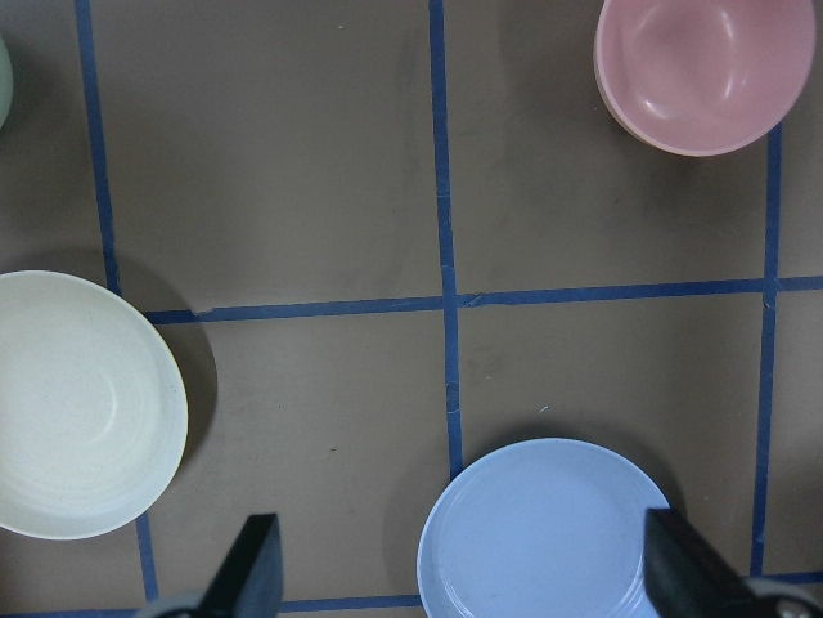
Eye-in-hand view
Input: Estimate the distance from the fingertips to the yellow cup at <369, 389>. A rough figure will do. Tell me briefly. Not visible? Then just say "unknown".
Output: unknown
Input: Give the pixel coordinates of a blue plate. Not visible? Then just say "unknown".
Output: <545, 533>
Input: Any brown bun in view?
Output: no
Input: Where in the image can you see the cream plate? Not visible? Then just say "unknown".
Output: <79, 404>
